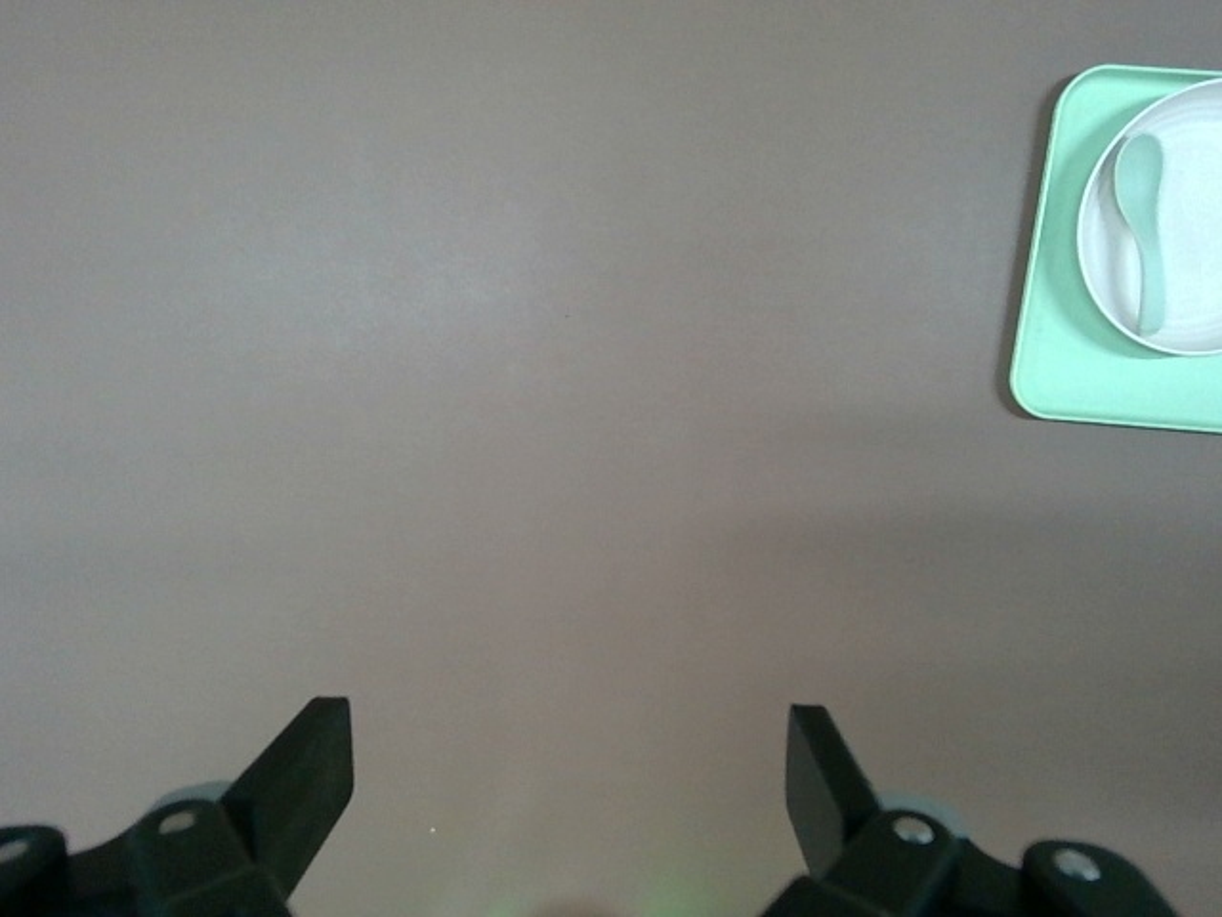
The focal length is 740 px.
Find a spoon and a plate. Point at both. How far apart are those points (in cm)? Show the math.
Spoon: at (1138, 163), depth ≈ 56.8 cm
Plate: at (1186, 119), depth ≈ 55.9 cm
Offset in the image plane ≈ 4.1 cm
Depth offset = 56.8 - 55.9 = 0.9 cm
Total distance = √(offset in the image plane² + depth offset²) = √(4.1² + 0.9²) = 4.2 cm
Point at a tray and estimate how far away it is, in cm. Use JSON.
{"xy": [1075, 371], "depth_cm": 59.6}
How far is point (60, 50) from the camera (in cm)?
58.3
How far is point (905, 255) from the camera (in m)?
0.59
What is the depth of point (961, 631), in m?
0.64
